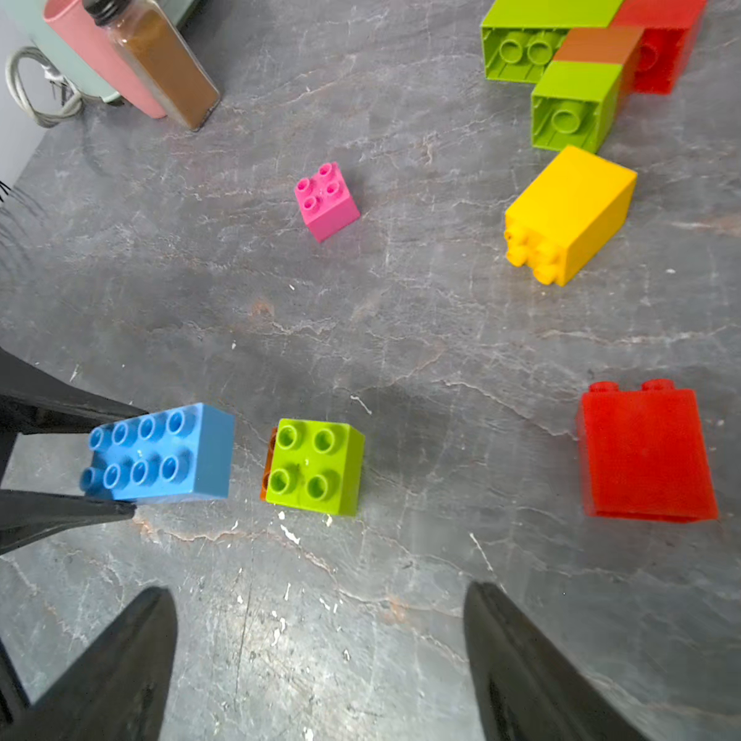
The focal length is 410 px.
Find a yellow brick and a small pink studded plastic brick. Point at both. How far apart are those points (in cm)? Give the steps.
Yellow brick: at (567, 212), depth ≈ 17.4 cm
Small pink studded plastic brick: at (325, 196), depth ≈ 25.7 cm
Offset in the image plane ≈ 10.8 cm
Depth offset = 25.7 - 17.4 = 8.3 cm
Total distance = √(offset in the image plane² + depth offset²) = √(10.8² + 8.3²) = 13.6 cm
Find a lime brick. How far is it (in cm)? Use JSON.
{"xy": [316, 467], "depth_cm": 15.8}
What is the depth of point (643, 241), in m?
0.19
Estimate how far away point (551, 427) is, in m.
0.18
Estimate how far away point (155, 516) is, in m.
0.26
